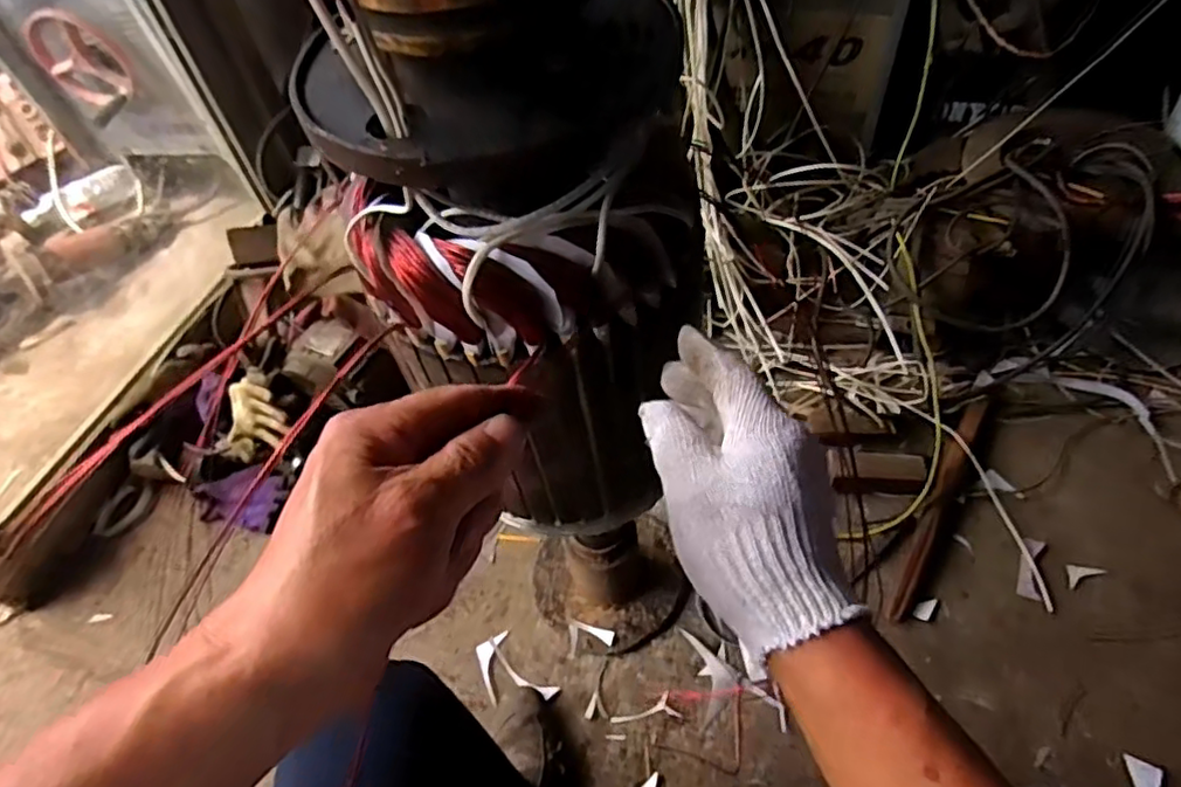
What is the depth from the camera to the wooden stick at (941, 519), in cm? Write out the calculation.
Edge pixels: (979, 399), (897, 623)
Actual size across the line of sight ~ 33.7 cm
Size in pixels = sqrt((979 - 897)**2 + (623 - 399)**2) = 239 px
Focal length ~ 710 px
Distance = focal length * actual size / size in pixels = 710 * 33.7 / 239 = 100.1 cm
